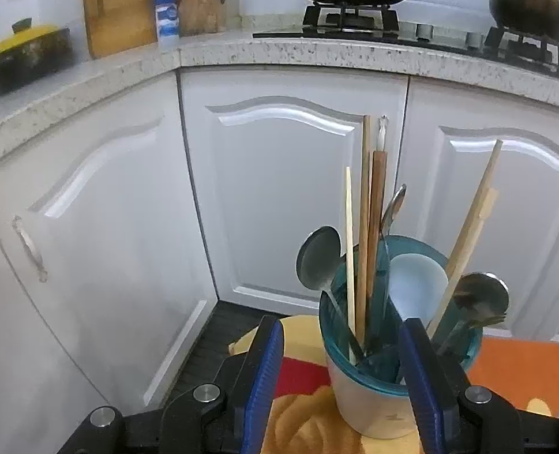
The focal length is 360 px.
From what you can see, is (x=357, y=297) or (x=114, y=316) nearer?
(x=357, y=297)

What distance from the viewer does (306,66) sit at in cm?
57.3

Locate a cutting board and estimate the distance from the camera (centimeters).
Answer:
(128, 2), 74.3 centimeters

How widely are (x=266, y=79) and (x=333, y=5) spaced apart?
296 millimetres

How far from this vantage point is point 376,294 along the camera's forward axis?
27.2 centimetres

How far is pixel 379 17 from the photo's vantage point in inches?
30.16

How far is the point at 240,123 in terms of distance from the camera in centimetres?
68.1

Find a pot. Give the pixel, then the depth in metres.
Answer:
(532, 2), 0.516 metres

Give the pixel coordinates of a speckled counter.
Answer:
(316,53)

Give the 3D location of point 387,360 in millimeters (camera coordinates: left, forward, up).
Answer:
(-83, 257, -106)

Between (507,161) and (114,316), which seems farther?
(114,316)

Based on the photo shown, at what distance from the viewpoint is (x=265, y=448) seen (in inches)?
10.61

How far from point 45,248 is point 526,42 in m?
1.061

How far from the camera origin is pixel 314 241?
0.212 m

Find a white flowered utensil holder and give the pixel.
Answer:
(374, 402)

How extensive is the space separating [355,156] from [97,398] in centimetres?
66.4

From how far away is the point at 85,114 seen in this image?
1.513 ft

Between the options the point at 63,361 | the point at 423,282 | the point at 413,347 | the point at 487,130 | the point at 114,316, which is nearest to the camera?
the point at 413,347

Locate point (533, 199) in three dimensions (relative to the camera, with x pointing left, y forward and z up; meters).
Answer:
(-0.479, 0.552, 0.060)

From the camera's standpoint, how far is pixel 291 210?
2.502 feet

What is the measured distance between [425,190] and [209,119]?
1.481ft
